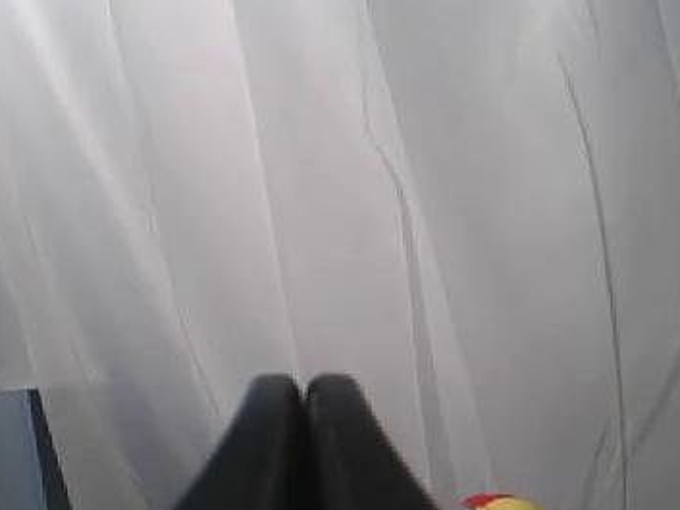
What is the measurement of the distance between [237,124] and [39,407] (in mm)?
371

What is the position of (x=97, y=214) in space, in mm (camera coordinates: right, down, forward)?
(-228, -38, 880)

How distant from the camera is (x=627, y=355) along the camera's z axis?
33.60 inches

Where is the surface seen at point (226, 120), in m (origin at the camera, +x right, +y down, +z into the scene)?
(-0.103, -0.123, 0.851)

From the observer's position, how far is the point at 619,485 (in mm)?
875

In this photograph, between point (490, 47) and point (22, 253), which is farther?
point (22, 253)

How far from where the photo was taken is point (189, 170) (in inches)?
33.75

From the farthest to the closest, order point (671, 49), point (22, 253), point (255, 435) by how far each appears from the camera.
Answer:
point (22, 253) > point (671, 49) > point (255, 435)

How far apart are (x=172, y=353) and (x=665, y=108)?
49.4 centimetres

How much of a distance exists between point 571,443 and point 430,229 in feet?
0.744

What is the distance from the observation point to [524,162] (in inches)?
32.95

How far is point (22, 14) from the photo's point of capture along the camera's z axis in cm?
85.8

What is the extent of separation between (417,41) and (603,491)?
433 millimetres

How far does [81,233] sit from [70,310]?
85 millimetres

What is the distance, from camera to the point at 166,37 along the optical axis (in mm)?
845

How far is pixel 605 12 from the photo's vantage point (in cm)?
82.3

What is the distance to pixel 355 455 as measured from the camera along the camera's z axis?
0.095 metres

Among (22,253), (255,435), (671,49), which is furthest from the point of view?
(22,253)

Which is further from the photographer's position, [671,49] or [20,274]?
[20,274]

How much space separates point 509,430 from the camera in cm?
87.0

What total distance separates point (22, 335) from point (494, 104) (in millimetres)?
512

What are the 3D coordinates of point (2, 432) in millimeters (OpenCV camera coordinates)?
(-365, 191, 1032)
